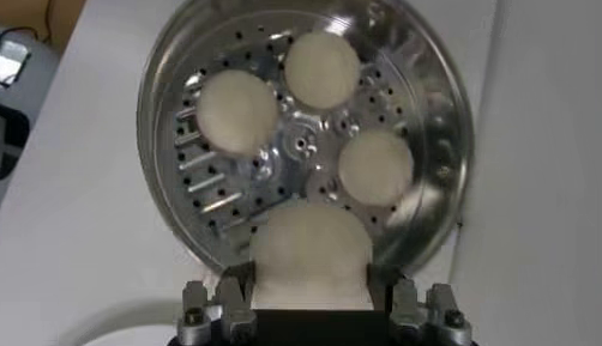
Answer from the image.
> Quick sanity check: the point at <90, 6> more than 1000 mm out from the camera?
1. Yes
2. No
2.
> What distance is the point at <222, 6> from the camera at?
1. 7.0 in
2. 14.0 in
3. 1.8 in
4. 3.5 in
2.
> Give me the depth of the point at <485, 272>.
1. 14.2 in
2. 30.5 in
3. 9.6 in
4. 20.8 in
4.
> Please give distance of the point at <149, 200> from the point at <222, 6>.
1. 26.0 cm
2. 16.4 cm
1.
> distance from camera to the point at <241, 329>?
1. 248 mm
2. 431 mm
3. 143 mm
3.
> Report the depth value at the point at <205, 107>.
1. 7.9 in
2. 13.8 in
2.
